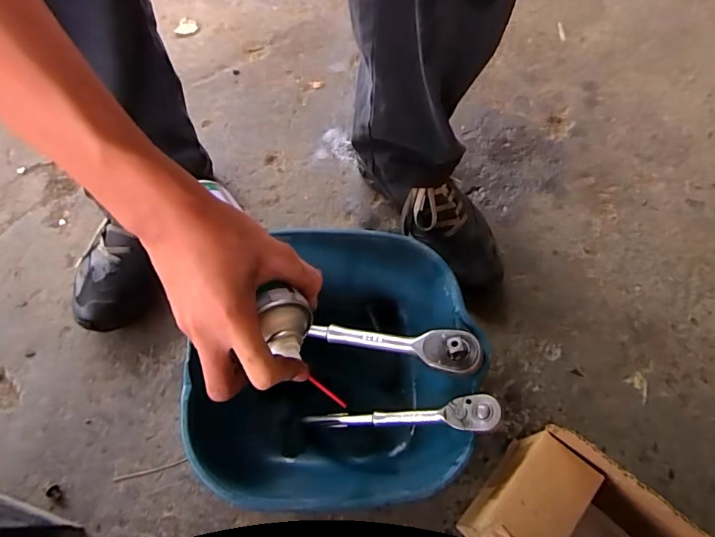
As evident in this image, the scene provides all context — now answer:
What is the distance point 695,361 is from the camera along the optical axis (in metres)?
0.506

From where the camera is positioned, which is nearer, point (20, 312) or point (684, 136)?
point (20, 312)

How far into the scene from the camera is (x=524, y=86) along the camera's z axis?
0.708 m

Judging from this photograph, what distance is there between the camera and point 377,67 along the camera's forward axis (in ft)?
1.360

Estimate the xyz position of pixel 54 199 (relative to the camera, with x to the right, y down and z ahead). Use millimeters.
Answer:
(-412, -94, 627)

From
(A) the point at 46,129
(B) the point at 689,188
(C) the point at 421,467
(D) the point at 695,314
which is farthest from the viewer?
(B) the point at 689,188

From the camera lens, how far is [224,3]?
0.806 m

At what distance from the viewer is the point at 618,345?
0.514 metres

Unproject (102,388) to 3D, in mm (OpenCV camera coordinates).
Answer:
(-279, 131, 505)

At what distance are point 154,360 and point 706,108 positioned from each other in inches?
32.62

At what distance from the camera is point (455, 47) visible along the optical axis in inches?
14.92

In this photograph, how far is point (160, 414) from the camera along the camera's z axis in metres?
0.492

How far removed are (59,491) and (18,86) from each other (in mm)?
410

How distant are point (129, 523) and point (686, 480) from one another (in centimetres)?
54.2

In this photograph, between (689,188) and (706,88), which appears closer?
(689,188)

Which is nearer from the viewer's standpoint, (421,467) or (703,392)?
(421,467)

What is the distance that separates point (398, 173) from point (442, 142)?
0.261 ft

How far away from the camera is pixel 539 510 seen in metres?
0.355

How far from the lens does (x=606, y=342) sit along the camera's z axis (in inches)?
20.32

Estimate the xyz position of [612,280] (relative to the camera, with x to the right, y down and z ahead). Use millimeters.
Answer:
(307, 15, 555)

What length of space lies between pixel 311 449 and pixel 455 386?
0.514 feet

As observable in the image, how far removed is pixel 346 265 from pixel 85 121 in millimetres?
299

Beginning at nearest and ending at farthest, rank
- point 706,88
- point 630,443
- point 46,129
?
point 46,129
point 630,443
point 706,88
